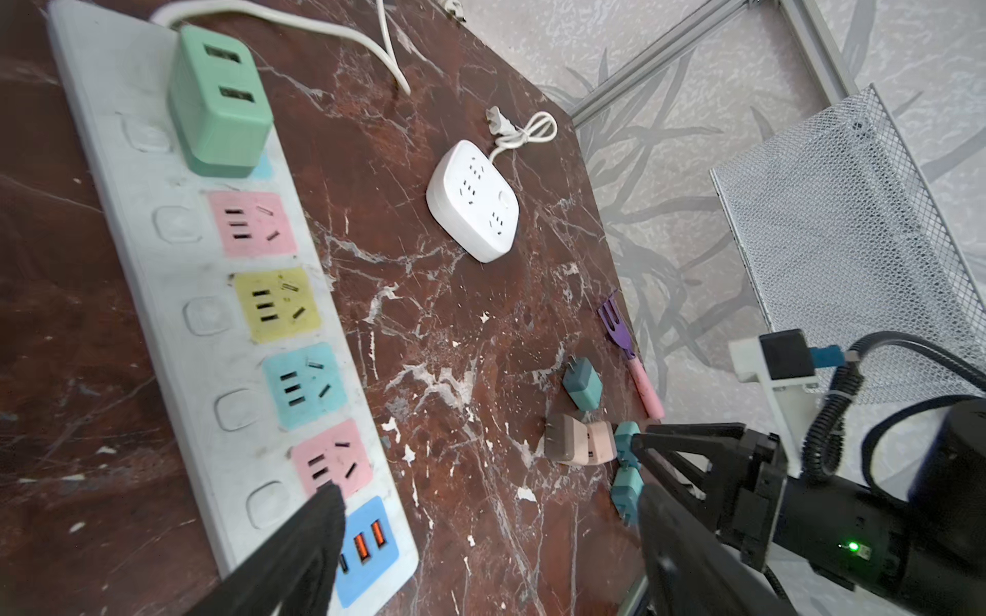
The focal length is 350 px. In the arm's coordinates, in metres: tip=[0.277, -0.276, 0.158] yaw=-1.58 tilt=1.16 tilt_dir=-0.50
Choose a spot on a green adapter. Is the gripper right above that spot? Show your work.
Green adapter: at (217, 99)
Where the gripper would land: (283, 504)
Gap right in the picture ≈ -0.087 m
Gap up in the picture ≈ 0.140 m
Picture right, in the arm's axes = (cos(yaw), sin(yaw)) = (cos(-1.58), sin(-1.58)) = (-0.009, -1.000)
Picture up, in the arm's axes = (-sin(yaw), cos(yaw)) = (1.000, -0.009)
Move = gap right × picture right + gap up × picture up = -0.087 × (-0.009, -1.000) + 0.140 × (1.000, -0.009) = (0.141, 0.086) m
Target = tip + move = (0.277, -0.276) + (0.141, 0.086) = (0.418, -0.190) m
Distance to move = √(0.141² + 0.086²) = 0.165 m
Lined up (within 0.02 m)? 0.165 ≥ 0.02, so no
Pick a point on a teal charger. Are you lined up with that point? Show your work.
Teal charger: at (580, 381)
Where the gripper would land: (283, 504)
Gap right in the picture ≈ 0.281 m
Gap up in the picture ≈ 0.113 m
Picture right, in the arm's axes = (cos(yaw), sin(yaw)) = (cos(-1.58), sin(-1.58)) = (-0.009, -1.000)
Picture up, in the arm's axes = (-sin(yaw), cos(yaw)) = (1.000, -0.009)
Move = gap right × picture right + gap up × picture up = 0.281 × (-0.009, -1.000) + 0.113 × (1.000, -0.009) = (0.110, -0.282) m
Target = tip + move = (0.277, -0.276) + (0.110, -0.282) = (0.387, -0.558) m
Distance to move = √(0.110² + (-0.282)²) = 0.303 m
Lined up (within 0.02 m)? 0.303 ≥ 0.02, so no
